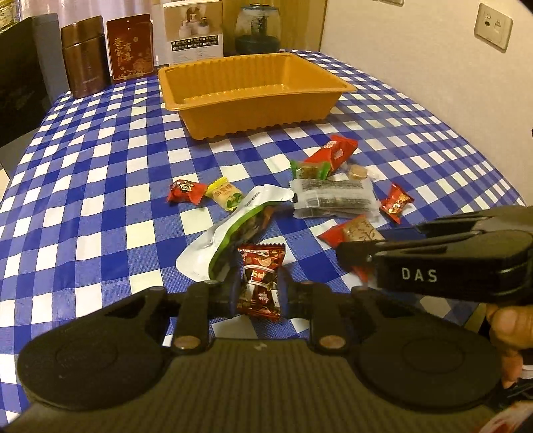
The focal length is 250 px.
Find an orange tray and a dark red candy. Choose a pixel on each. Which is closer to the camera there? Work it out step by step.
Orange tray: at (253, 97), depth ~ 27.8 cm
Dark red candy: at (262, 279), depth ~ 15.1 cm
Comparison: 15.1 < 27.8
Closer to the camera: dark red candy
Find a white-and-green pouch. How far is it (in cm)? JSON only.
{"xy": [233, 230], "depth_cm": 18.5}
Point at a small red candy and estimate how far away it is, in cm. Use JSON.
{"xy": [396, 201], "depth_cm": 23.7}
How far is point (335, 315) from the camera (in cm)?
7.3
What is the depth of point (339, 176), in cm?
28.4
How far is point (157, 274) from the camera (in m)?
0.186
